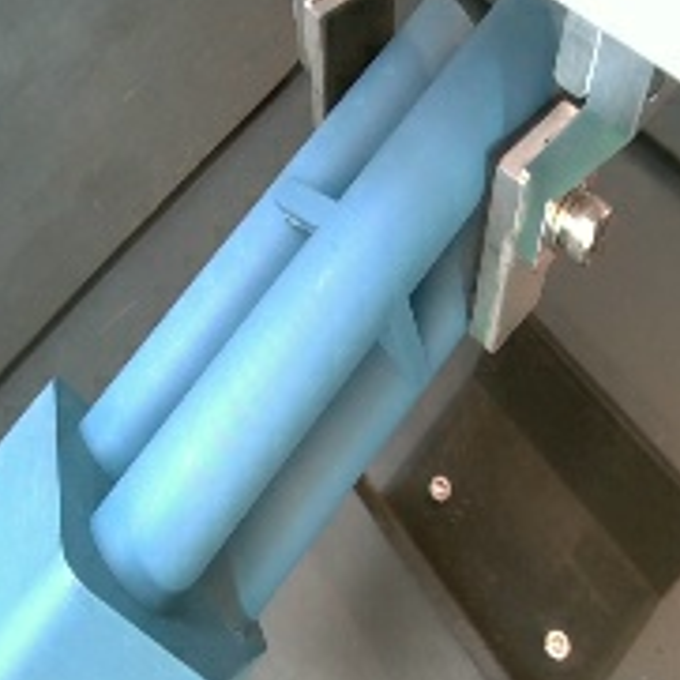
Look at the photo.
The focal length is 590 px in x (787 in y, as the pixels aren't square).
Q: What depth does the camera see point x=501, y=490 at? Use inches.
A: I'd estimate 11.2 inches.
Q: What's the depth of point x=674, y=152 in this frame? Use inches.
A: 12.4 inches or so.
Q: Judging by depth only, is point x=39, y=463 nearer to the viewer than point x=294, y=92?
A: yes
Q: From point x=249, y=490, how far is point x=294, y=92? Use inches.
A: Just about 13.1 inches.
Q: How far from the camera would you say point x=249, y=490 is? Use inches.
A: Its depth is about 4.2 inches.
Q: What distance is point x=531, y=463 from the camera at? Use inches.
A: About 11.2 inches.
Q: Work out how far point x=370, y=599 is from the camera's viewpoint. Use inches.
A: 11.5 inches or so.
